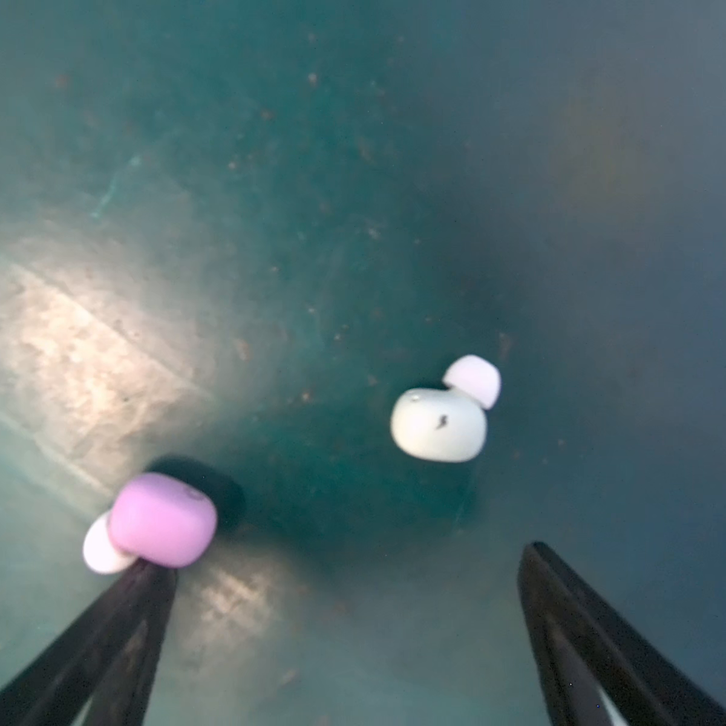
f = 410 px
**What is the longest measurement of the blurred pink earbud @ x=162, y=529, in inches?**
1.1 in

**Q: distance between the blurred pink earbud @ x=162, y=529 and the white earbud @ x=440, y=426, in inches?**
2.5 in

